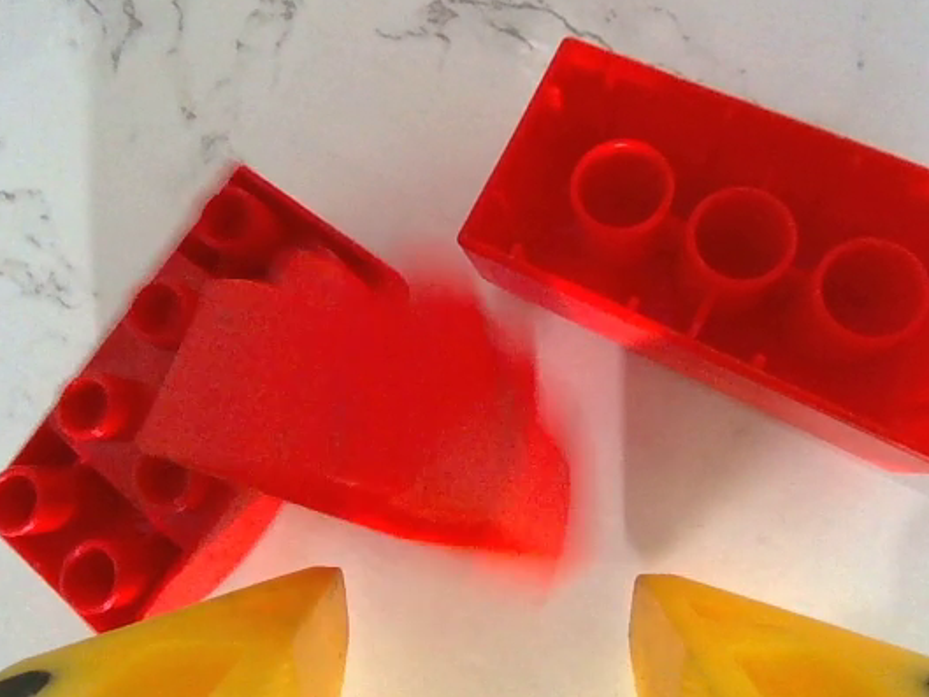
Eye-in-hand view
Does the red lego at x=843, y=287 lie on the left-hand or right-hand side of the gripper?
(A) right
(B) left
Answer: A
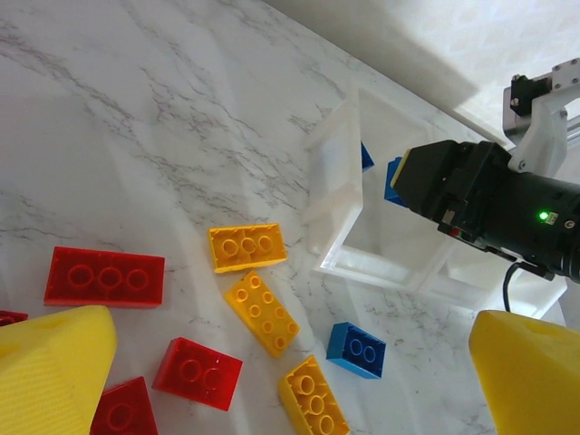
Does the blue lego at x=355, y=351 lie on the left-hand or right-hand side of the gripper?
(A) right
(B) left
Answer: A
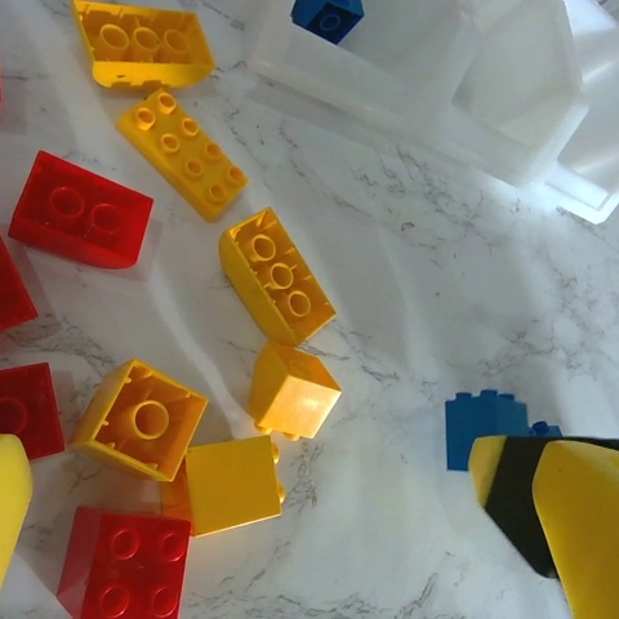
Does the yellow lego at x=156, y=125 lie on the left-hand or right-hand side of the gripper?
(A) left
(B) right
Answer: A
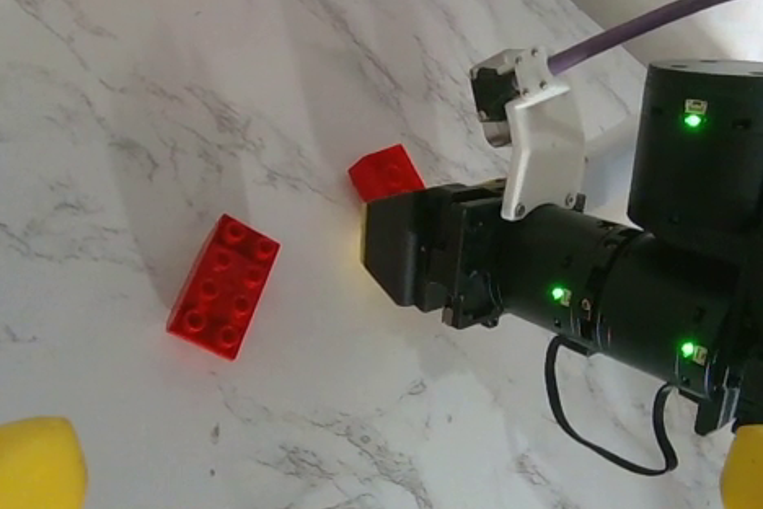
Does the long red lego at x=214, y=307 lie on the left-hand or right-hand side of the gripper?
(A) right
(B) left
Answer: B
